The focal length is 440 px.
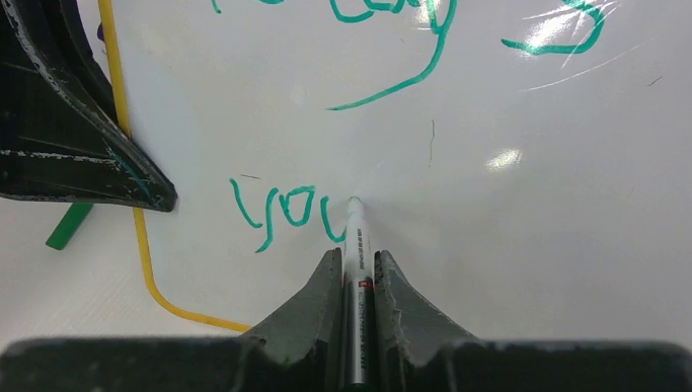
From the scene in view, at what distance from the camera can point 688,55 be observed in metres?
0.163

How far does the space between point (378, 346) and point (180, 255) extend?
0.198 meters

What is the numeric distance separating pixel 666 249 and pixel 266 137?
0.645 ft

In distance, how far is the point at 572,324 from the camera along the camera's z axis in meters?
0.220

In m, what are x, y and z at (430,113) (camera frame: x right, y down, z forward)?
(0.038, -0.037, 0.196)

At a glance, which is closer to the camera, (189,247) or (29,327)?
(189,247)

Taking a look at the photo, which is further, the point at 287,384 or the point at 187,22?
the point at 187,22

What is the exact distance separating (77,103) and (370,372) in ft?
0.611

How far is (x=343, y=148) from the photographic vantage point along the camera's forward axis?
212 millimetres

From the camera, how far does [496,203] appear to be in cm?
20.5

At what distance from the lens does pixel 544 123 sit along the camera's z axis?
18.6 centimetres

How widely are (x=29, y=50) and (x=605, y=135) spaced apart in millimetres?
241

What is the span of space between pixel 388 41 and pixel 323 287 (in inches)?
4.77

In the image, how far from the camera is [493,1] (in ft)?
0.561

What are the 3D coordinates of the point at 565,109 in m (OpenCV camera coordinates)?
(0.093, -0.036, 0.181)

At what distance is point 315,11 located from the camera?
188 millimetres

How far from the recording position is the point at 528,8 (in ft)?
0.555

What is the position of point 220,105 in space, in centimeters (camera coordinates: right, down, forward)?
(-6.1, -4.4, 21.8)

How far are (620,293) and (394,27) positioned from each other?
16.7cm

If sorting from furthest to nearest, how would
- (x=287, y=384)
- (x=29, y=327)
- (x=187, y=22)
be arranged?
1. (x=29, y=327)
2. (x=187, y=22)
3. (x=287, y=384)

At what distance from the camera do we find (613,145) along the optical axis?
0.182 m

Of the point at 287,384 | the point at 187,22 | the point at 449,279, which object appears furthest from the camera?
the point at 449,279

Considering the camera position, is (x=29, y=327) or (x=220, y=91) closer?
(x=220, y=91)
